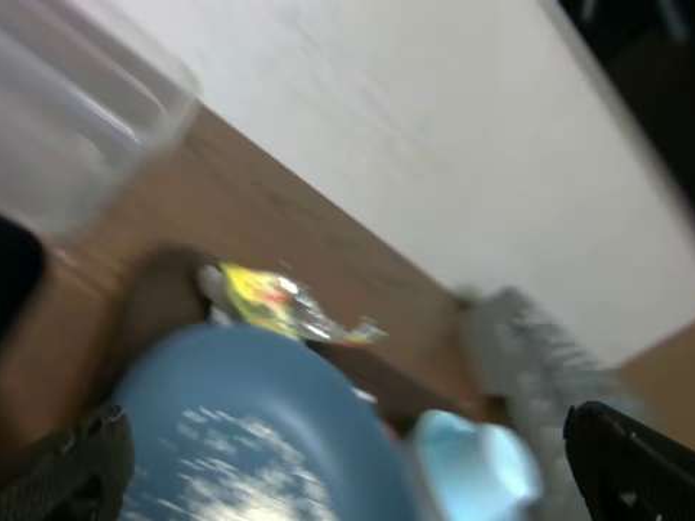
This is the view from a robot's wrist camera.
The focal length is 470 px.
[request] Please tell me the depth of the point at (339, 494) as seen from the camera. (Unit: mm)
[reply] ~306 mm
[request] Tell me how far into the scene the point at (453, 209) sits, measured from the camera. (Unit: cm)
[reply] ~72.4 cm
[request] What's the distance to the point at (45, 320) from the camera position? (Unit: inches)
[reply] ~9.7 in
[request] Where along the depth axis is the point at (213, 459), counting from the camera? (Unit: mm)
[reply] ~264 mm
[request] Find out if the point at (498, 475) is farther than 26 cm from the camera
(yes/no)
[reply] Yes
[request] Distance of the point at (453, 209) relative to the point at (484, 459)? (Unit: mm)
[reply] ~452 mm
